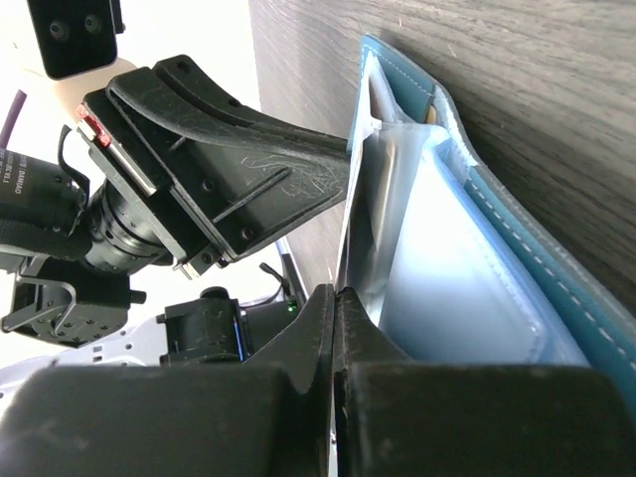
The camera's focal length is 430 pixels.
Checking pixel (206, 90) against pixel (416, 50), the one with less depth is pixel (416, 50).
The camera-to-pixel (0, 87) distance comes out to 551mm.
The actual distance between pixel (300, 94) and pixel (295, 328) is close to 259mm.
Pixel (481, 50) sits 106mm from the camera.
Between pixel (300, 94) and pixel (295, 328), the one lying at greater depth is pixel (300, 94).
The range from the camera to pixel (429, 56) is 131mm.
